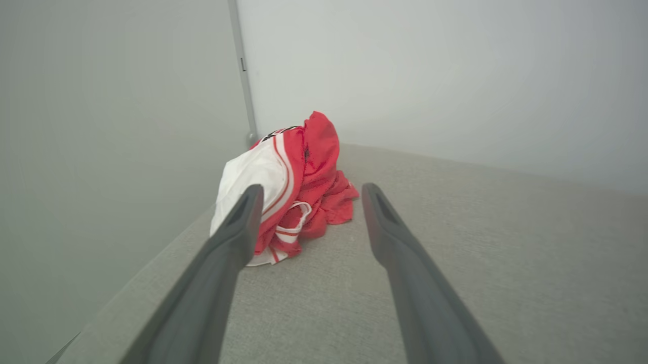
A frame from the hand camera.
The point at (372, 37): less than 260 millimetres from camera? Return a boolean.
=> false
the depth at the point at (381, 89) in millimetres? Use a full sentence.
=> The point at (381, 89) appears at a camera distance of 608 millimetres.
Which object has the greater depth, the point at (522, 48) or the point at (321, 61)? Use a full sentence.
=> In terms of distance to the camera, between the point at (522, 48) and the point at (321, 61) the larger belongs to the point at (321, 61).
camera to the point at (570, 132) distance pls
Use millimetres. Use a full sentence.
=> The z-distance from the camera to the point at (570, 132) is 493 millimetres.
Can you tell how far the point at (371, 313) is from the camera in millimetres? Tell me briefly.
=> The camera depth at the point at (371, 313) is 202 millimetres.
